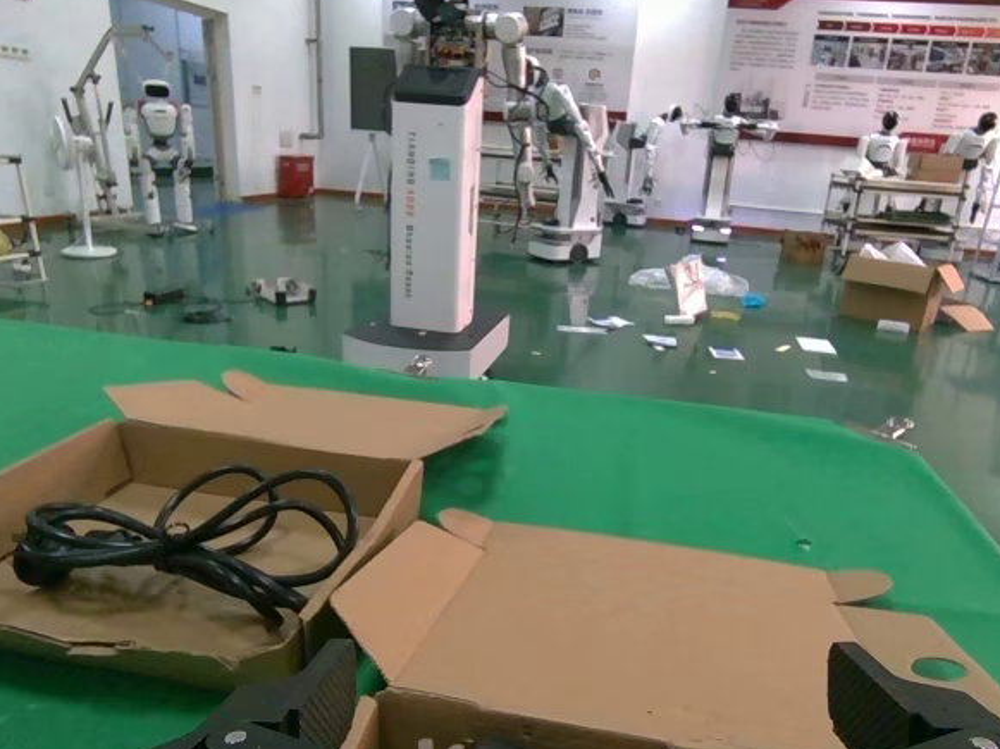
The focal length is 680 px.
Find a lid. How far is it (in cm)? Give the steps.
Position in the image: (198, 403)
Opposite edges: (109, 388), (474, 437)
Span in the image = √((474 − 109)² + (437 − 388)²) = 368 px
Physical span ≈ 31.3 cm
Depth = focal length × physical span / span in the image = 680 × 31.3 / 368 = 57.8 cm
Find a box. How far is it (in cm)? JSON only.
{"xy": [136, 619], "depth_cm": 38.8}
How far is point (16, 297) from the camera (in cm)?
376.4
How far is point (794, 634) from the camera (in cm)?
39.1
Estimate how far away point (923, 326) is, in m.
4.268
